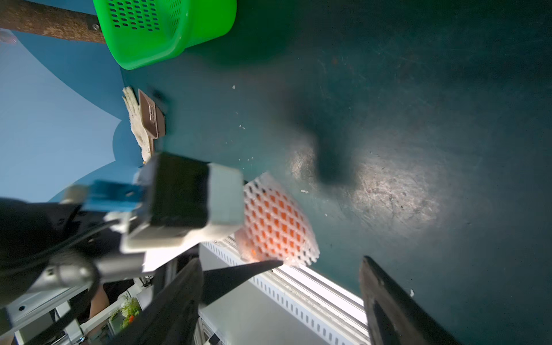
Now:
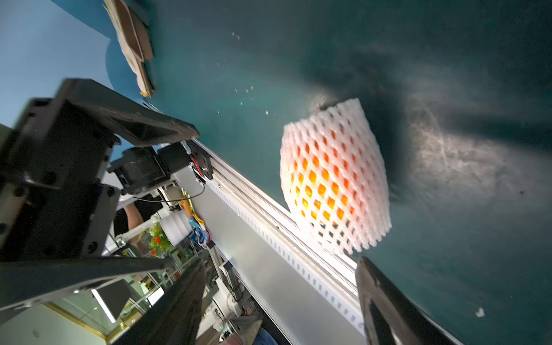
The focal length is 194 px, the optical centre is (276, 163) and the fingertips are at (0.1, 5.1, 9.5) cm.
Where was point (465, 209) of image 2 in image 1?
[383, 221]
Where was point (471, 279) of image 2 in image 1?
[398, 269]
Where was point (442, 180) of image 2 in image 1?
[369, 206]
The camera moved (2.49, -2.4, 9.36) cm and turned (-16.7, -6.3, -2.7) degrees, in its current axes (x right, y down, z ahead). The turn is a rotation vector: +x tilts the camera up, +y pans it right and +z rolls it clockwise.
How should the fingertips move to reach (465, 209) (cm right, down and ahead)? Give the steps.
Match in image 1: (383, 221)
Lens distortion: small
Corrected for the turn = (383, 221) rotated by (16.7, 6.3, 2.7) degrees = (405, 170)
Shift in x = 405 - 465 = -60 px
Pixels from centre = 405 - 276 = 129 px
Depth = (focal length × move right - pixels from centre × move ahead) / shift = (194 × 2.49 - 129 × 9.36) / (-60) = (483.06 - 1207.44) / (-60) = -724.38 / (-60) = 12.1 cm
Right of the camera = (x - centre x) × depth / focal length = (465 - 276) × 12.1 / 194 = 11.8 cm
Down from the camera = (y - centre y) × depth / focal length = (209 - 163) × 12.1 / 194 = 2.9 cm
Offset = (right, down, depth) - fingertips = (11.8, 2.9, 12.1) - (0.1, 5.1, 9.5) = (11.7, -2.2, 2.6) cm
Between the fingers? no
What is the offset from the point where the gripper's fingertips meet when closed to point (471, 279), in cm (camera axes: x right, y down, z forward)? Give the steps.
Match in image 1: (398, 269)
Lens distortion: small
Corrected for the turn = (398, 269) rotated by (16.7, 6.3, 2.7) degrees = (410, 215)
Shift in y = 215 - 279 = -64 px
Pixels from centre = 215 - 163 = 52 px
Depth = (focal length × move down - pixels from centre × move ahead) / shift = (194 × (-2.4) - 52 × 9.36) / (-64) = (-465.6 - 486.72) / (-64) = -952.32 / (-64) = 14.9 cm
Right of the camera ≈ 15.0 cm
Down from the camera ≈ 8.4 cm
Offset = (right, down, depth) - fingertips = (15.0, 8.4, 14.9) - (0.1, 5.1, 9.5) = (14.9, 3.3, 5.4) cm
Between the fingers? no
